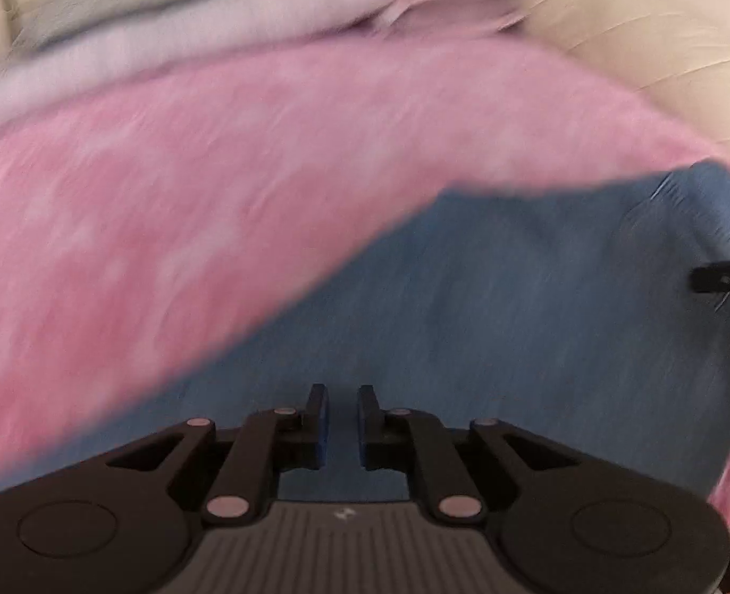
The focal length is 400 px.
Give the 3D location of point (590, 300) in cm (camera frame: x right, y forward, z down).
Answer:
(12.5, 19.4, 0.2)

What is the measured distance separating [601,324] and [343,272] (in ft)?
0.463

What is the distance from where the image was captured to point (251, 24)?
50.9cm

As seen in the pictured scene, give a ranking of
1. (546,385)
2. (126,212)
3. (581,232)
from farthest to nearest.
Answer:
(126,212), (581,232), (546,385)

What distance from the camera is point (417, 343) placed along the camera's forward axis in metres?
0.170

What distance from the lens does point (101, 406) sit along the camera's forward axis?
0.165 m

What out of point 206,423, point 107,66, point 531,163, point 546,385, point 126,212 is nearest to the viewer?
point 206,423

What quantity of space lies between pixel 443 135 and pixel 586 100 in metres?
0.355

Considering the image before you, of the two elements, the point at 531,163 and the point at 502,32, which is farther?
the point at 502,32

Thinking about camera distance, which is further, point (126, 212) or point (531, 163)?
point (531, 163)

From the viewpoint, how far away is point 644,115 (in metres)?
0.514

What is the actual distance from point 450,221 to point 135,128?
381 mm

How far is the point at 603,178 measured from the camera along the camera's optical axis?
1.148ft

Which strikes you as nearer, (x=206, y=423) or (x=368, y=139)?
(x=206, y=423)

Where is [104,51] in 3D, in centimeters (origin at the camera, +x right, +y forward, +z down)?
(-40.0, 42.5, -38.4)

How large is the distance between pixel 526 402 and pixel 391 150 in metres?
0.259

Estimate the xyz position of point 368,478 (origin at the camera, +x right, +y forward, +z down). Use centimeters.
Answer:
(0.2, 14.3, 7.0)

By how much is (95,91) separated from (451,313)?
0.641 meters

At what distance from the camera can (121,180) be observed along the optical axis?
11.81 inches

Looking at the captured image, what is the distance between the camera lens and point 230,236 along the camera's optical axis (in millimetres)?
254

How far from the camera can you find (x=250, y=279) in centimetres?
23.0

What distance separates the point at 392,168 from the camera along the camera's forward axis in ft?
1.051
